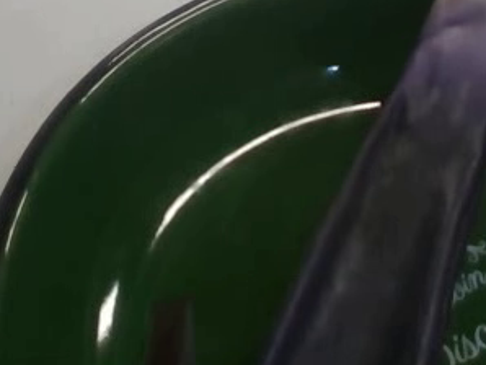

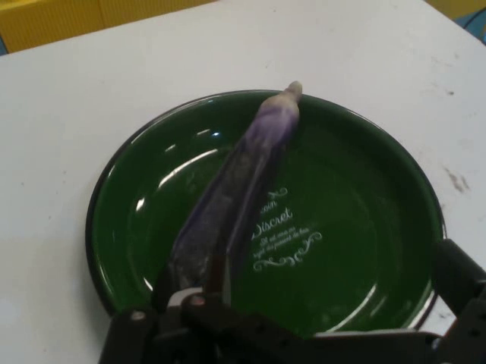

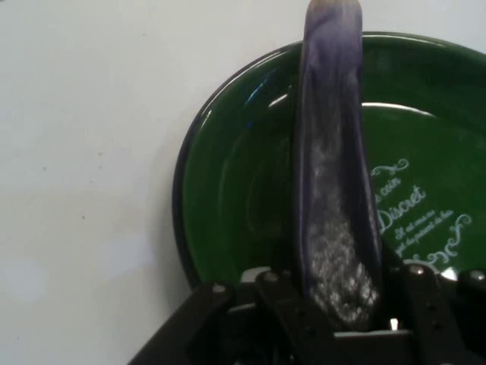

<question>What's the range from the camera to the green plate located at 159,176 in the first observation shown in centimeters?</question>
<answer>Maybe 26.0 cm.</answer>
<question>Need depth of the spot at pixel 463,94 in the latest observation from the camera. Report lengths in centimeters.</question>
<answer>The spot at pixel 463,94 in the latest observation sits about 27.1 cm away.</answer>
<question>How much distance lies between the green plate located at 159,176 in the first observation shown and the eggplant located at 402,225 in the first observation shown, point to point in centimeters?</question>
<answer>Estimated: 7.1 cm.</answer>
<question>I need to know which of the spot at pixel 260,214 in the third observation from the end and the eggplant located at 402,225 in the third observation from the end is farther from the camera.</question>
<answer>Farther: the spot at pixel 260,214 in the third observation from the end</answer>
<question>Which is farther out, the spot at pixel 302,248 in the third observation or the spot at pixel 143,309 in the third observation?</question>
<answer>The spot at pixel 143,309 in the third observation, by depth.</answer>
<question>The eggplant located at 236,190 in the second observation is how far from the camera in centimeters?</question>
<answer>The camera is 29.3 cm from the eggplant located at 236,190 in the second observation.</answer>
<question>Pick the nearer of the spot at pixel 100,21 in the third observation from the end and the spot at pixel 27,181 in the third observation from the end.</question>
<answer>The spot at pixel 27,181 in the third observation from the end.</answer>
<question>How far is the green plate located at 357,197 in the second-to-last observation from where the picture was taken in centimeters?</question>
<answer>Looks like 33.4 cm.</answer>
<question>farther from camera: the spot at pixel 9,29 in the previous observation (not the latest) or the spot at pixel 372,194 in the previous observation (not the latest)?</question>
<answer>the spot at pixel 9,29 in the previous observation (not the latest)</answer>
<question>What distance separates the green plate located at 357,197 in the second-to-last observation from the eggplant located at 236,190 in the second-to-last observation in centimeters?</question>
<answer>Around 9.7 cm.</answer>
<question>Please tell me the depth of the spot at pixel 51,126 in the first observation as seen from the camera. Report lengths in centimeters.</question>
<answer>The spot at pixel 51,126 in the first observation sits about 24.0 cm away.</answer>
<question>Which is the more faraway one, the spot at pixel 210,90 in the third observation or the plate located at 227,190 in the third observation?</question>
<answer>The farther one is the spot at pixel 210,90 in the third observation.</answer>
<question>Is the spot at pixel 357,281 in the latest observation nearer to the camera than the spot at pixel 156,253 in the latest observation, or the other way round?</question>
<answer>Going with the spot at pixel 357,281 in the latest observation.</answer>
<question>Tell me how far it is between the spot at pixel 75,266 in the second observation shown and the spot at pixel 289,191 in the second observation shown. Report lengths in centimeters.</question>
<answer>About 15.5 cm apart.</answer>
